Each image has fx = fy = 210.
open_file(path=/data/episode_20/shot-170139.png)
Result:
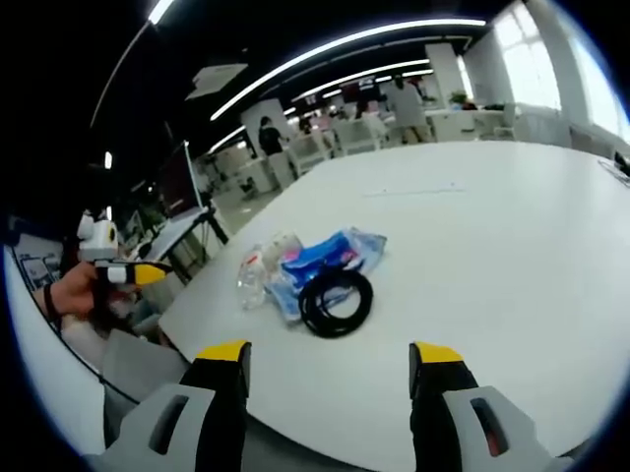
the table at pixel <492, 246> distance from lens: 27 cm
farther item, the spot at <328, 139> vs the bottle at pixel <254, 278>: The spot at <328, 139>
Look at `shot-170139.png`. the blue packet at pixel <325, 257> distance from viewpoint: 36 cm
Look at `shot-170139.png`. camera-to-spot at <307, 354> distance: 25 cm
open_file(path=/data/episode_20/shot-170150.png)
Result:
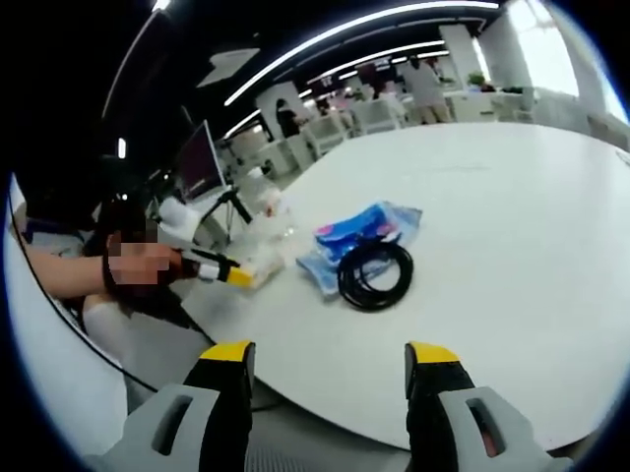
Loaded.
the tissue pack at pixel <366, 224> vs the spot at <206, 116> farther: The spot at <206, 116>
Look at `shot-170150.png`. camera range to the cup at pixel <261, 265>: 38 cm
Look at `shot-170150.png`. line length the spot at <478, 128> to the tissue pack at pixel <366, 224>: 79 cm
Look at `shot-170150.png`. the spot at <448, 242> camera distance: 28 cm
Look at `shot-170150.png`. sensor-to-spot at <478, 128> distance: 60 cm
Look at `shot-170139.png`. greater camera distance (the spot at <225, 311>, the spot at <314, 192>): The spot at <314, 192>
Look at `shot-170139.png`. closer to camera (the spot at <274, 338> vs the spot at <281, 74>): The spot at <274, 338>
